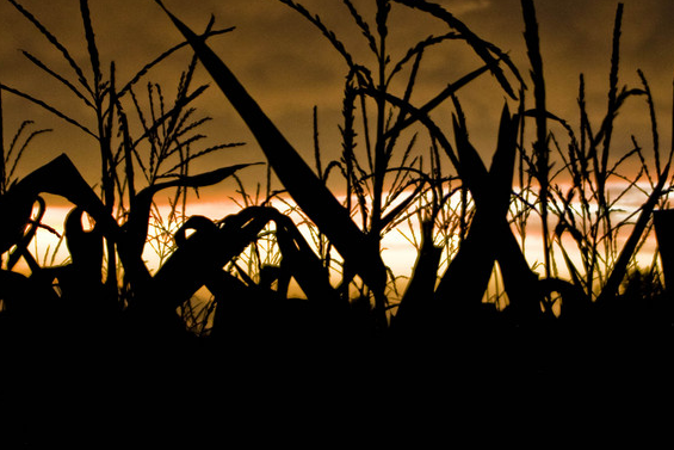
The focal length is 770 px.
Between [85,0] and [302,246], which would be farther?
[85,0]

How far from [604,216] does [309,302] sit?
0.88m

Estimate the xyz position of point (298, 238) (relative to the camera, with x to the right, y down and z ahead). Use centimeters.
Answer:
(-5, 2, 101)

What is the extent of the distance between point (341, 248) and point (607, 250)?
39.9 inches

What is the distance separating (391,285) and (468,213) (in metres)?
0.31

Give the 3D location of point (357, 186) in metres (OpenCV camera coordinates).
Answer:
(0.04, -0.08, 1.61)

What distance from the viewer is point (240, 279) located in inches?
47.1

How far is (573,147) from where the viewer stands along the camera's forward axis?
5.37 feet

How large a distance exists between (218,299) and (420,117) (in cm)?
36

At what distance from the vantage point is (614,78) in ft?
4.19

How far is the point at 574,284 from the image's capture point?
1093 millimetres

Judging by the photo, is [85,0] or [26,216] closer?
[26,216]

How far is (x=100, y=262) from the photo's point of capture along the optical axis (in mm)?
1086

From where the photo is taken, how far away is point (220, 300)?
3.46 feet

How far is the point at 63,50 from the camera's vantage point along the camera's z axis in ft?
4.29

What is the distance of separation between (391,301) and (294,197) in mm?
1111

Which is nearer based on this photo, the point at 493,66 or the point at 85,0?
the point at 493,66

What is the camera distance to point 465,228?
1.47 metres

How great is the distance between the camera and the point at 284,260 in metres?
1.08

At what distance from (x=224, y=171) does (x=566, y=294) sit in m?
0.56

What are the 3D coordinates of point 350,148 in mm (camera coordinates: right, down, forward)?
(28, -160, 1616)
